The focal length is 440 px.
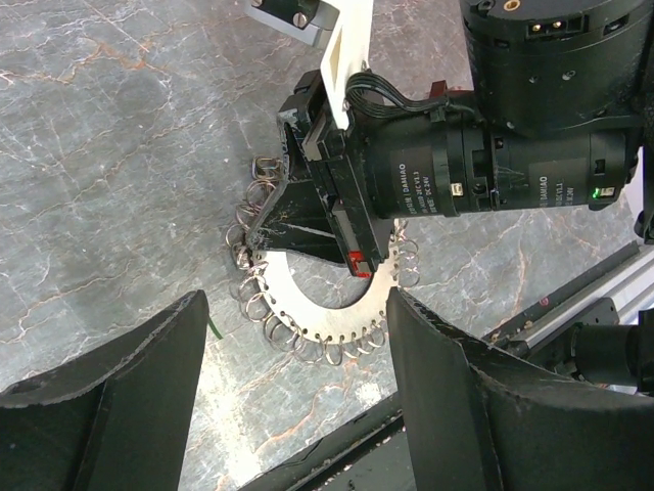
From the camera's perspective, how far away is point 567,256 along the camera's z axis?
0.545 m

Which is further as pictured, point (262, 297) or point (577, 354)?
point (577, 354)

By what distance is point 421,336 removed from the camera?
0.362ft

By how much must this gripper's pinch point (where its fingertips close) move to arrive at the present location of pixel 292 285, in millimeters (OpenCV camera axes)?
(-16, 11, 182)

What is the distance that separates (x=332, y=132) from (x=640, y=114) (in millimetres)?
111

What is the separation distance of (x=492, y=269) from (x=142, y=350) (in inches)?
16.83

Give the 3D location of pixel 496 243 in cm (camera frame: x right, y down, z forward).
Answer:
(17.7, -0.2, 47.5)

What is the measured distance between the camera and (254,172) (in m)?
0.333

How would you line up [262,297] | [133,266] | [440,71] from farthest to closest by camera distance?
1. [440,71]
2. [262,297]
3. [133,266]

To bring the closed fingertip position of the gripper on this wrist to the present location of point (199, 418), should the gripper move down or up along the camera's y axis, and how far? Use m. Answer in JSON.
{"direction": "down", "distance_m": 0.094}

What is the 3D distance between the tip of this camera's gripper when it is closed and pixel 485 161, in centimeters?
10.4

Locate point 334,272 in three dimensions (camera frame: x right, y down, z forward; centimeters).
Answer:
(0.6, 2.2, 35.8)

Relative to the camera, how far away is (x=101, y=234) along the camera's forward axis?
26.8 cm

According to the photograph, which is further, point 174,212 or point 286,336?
point 286,336

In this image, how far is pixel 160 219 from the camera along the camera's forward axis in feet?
0.949

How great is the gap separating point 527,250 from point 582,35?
0.409 meters

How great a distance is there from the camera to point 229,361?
0.980ft

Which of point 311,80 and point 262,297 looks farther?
point 262,297

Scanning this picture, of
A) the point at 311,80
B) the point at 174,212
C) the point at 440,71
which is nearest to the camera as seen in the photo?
the point at 311,80

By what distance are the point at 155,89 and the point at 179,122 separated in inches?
1.07

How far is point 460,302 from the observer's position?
43.1 centimetres

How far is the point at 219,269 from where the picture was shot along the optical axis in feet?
1.003

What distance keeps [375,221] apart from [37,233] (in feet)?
0.643

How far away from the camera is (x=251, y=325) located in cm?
31.2

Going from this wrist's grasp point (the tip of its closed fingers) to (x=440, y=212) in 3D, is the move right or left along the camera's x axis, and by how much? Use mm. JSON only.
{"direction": "right", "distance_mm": 64}

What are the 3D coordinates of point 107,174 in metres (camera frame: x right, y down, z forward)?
(-0.141, -0.046, 0.275)

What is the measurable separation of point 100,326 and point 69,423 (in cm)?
22.6
